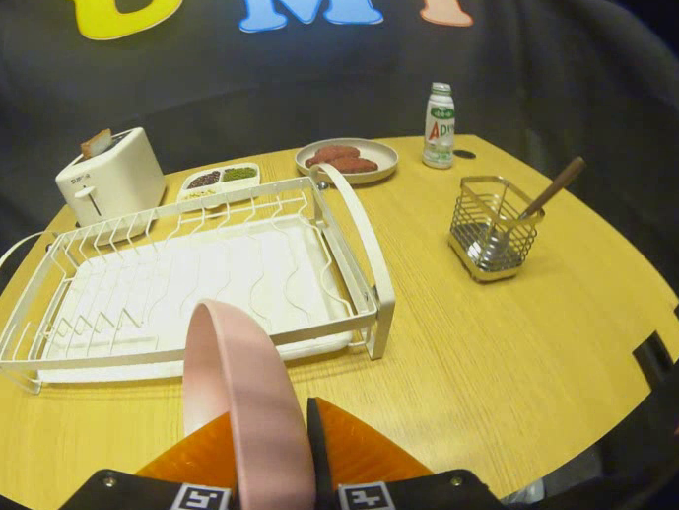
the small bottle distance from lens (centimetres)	57
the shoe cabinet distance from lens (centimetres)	Not in view
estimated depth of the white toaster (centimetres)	39
